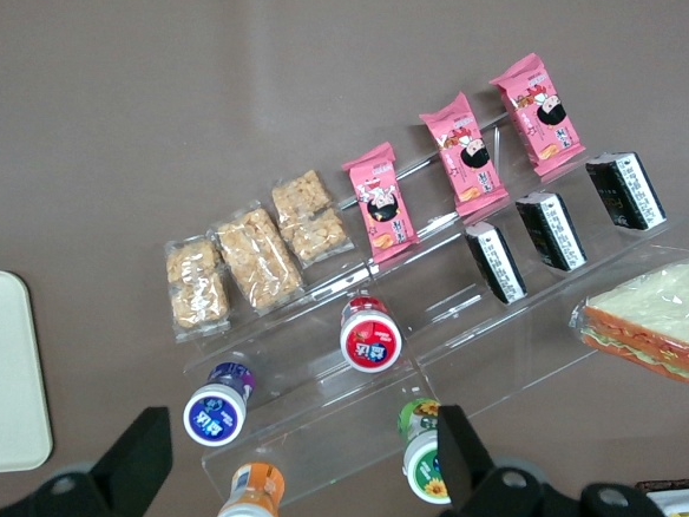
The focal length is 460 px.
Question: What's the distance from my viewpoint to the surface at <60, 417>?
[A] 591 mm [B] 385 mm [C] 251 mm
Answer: A

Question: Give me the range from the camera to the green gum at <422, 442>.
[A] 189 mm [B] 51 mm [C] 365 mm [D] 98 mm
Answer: C

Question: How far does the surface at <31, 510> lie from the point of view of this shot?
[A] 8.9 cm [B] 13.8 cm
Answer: A

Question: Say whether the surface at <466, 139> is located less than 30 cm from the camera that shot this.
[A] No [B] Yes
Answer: A

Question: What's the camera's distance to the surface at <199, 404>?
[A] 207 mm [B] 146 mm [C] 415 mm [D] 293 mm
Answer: C

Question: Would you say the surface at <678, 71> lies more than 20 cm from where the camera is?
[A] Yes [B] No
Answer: A

